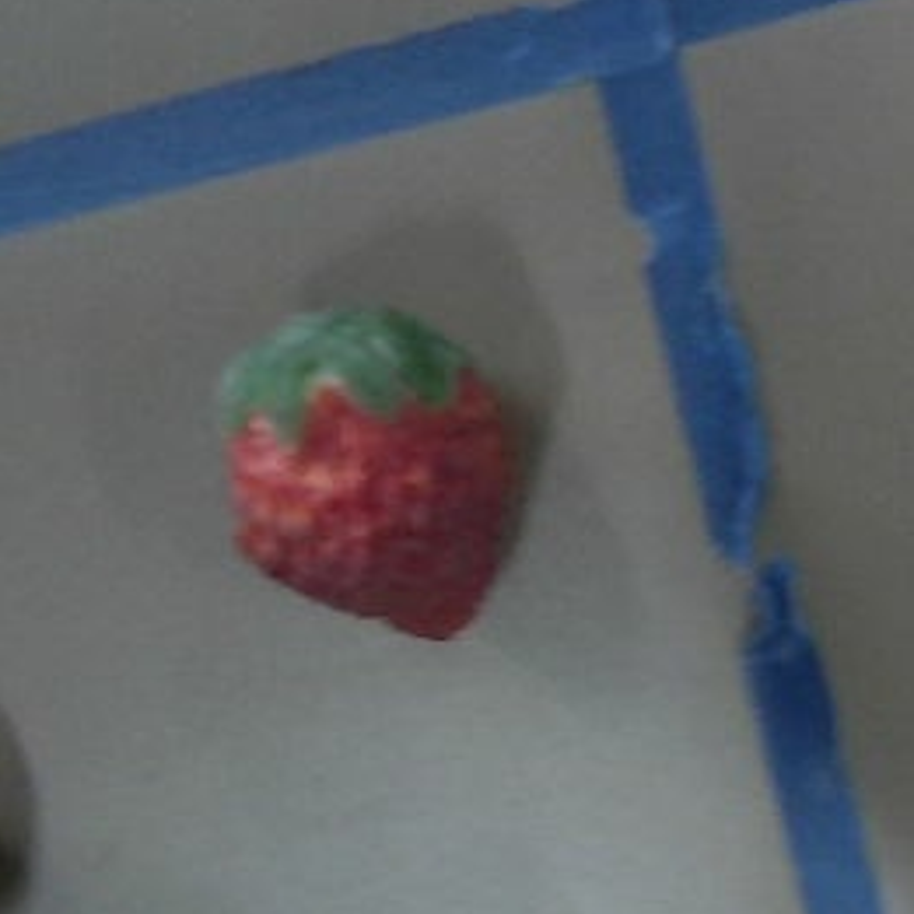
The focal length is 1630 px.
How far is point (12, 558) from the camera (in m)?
0.204
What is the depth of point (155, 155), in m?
0.190
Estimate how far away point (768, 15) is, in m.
0.179
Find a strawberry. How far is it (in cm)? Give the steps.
Position in the image: (369, 449)
Endpoints: (367, 309), (367, 614)
Apparent span = 614 - 309 = 305 px
Physical span ≈ 3.3 cm
Distance = focal length · physical span / apparent span = 1630 · 3.3 / 305 = 17.6 cm
